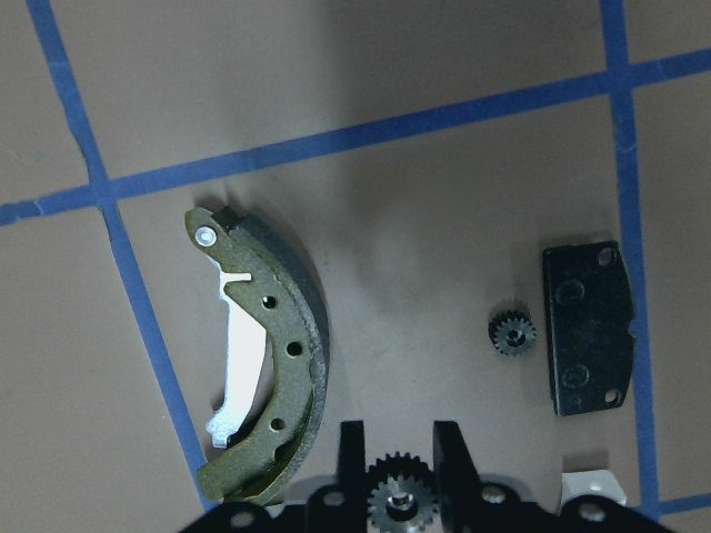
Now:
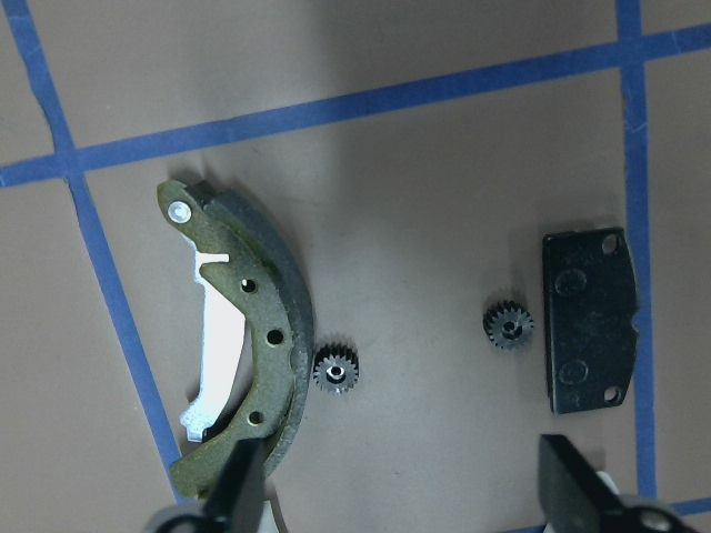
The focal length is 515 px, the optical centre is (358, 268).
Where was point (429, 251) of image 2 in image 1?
[436, 266]
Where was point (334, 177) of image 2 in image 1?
[347, 200]
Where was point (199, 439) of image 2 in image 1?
[224, 445]
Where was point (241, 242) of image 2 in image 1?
[262, 263]
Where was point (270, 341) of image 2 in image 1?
[290, 353]
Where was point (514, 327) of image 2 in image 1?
[518, 335]
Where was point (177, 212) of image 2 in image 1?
[203, 237]
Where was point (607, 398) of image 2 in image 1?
[607, 400]
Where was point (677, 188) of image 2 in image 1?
[667, 203]
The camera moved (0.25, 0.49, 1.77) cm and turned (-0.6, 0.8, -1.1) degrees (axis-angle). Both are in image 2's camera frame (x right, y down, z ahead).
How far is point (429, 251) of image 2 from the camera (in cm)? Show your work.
Same point in image 1: (436, 266)
Lens distortion: small
Corrected for the turn = (436, 266) rotated by (0.6, -0.8, 1.1) degrees = (429, 262)
Disparity in y = 262 − 251 = 11 px
Pixels from centre = 262 − 268 = -6 px
Depth = (focal length × move down − pixels from centre × move ahead) ÷ disparity = (515 × 0.49 − (-6) × 1.77) ÷ 11 = (252.35 − (-10.62)) ÷ 11 = 262.97 ÷ 11 = 23.9 cm
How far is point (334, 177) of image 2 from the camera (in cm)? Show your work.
Same point in image 1: (347, 200)
Lens distortion: small
Corrected for the turn = (347, 200) rotated by (0.6, -0.8, 1.1) degrees = (341, 194)
Disparity in y = 194 − 177 = 17 px
Pixels from centre = 194 − 268 = -74 px
Depth = (focal length × move down − pixels from centre × move ahead) ÷ disparity = (515 × 0.49 − (-74) × 1.77) ÷ 17 = (252.35 − (-130.98)) ÷ 17 = 383.33 ÷ 17 = 22.5 cm
